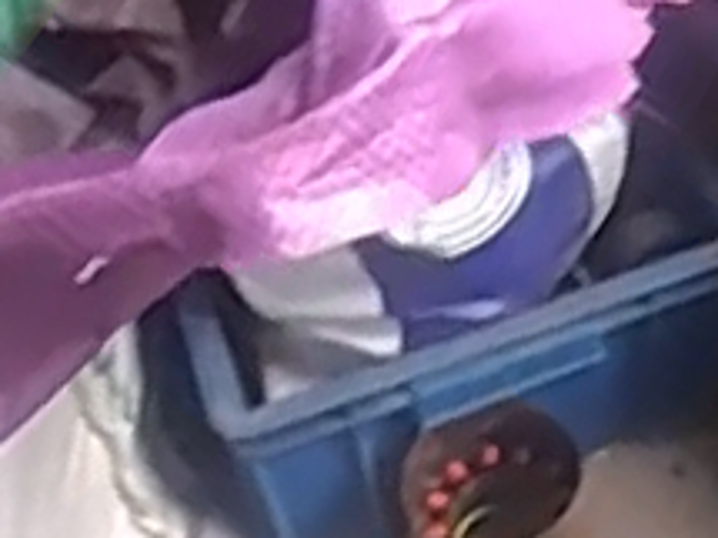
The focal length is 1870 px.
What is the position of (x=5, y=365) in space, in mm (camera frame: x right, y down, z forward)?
(-78, 21, 434)

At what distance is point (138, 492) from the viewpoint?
94.7 cm

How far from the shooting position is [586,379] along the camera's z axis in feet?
3.277

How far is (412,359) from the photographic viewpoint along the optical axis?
962 mm

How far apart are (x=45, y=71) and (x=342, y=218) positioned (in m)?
0.290

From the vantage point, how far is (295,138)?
1.273 feet

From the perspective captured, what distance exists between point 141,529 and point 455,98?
567 millimetres

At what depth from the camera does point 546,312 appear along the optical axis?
0.960m

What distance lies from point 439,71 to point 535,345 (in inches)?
22.32

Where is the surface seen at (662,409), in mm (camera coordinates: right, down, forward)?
(170, 79, 1047)

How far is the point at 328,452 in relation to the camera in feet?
3.206

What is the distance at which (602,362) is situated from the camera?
996 millimetres

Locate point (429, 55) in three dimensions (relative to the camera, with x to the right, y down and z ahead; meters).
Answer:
(0.015, -0.047, 0.409)

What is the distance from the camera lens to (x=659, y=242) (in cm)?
100.8

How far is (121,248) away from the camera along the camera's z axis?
39.2cm
